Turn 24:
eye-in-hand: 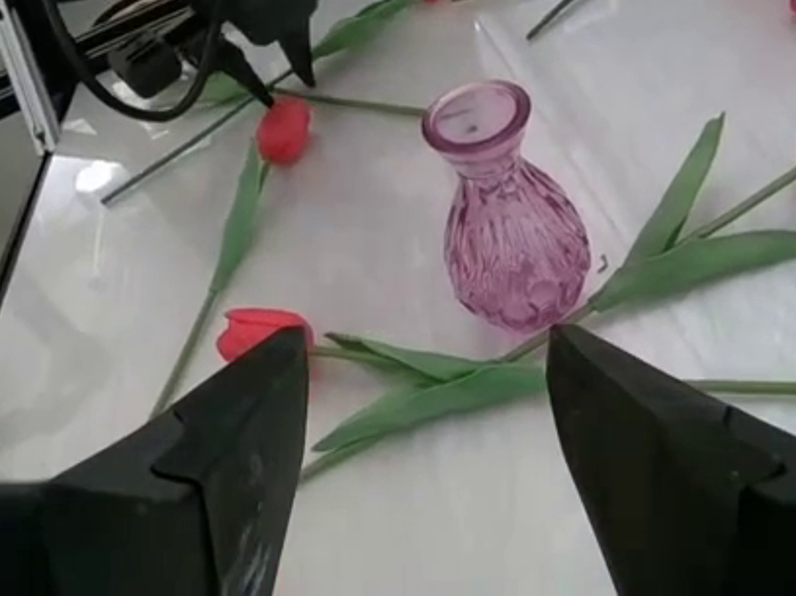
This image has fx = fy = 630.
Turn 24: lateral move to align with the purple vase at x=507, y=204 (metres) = right: 0.040
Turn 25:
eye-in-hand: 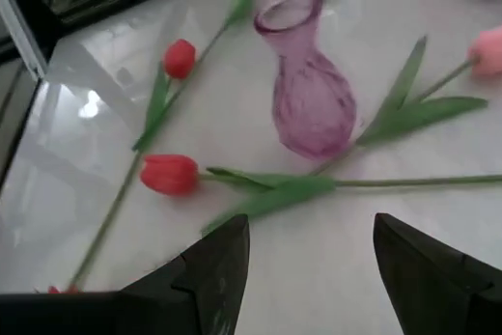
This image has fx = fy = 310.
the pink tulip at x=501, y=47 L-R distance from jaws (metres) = right: 0.148
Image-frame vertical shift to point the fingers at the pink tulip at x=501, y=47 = up
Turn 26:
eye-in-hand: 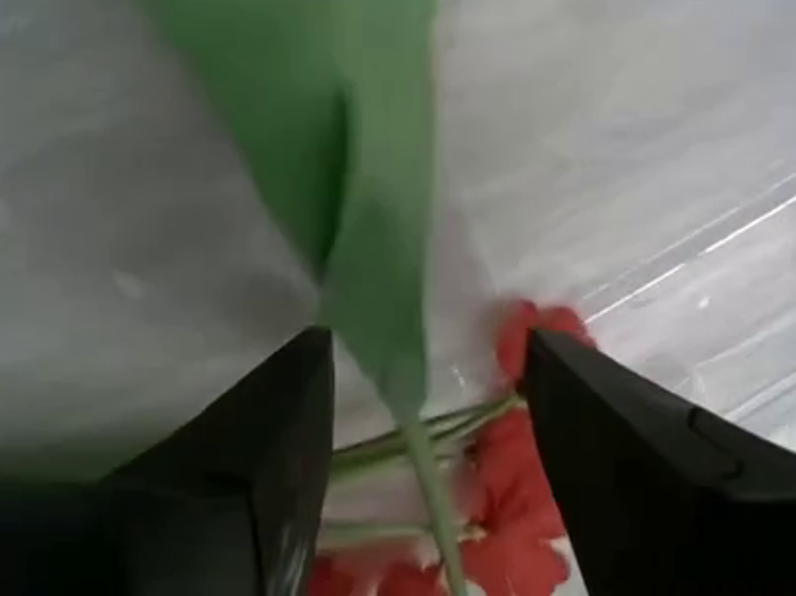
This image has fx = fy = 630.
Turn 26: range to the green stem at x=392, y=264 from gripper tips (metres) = 0.017
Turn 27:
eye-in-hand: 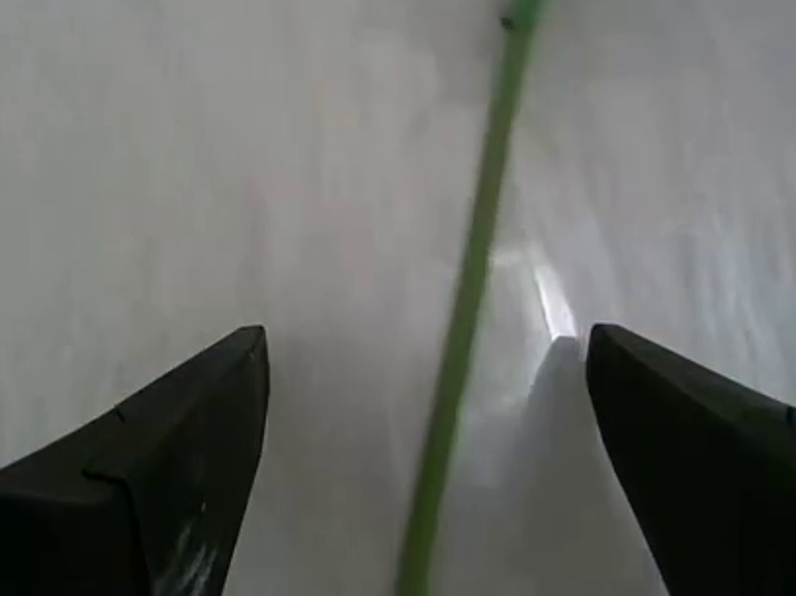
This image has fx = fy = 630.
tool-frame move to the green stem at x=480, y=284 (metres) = right: 0.011, up: 0.006, forward: 0.016
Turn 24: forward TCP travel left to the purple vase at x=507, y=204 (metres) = 0.129
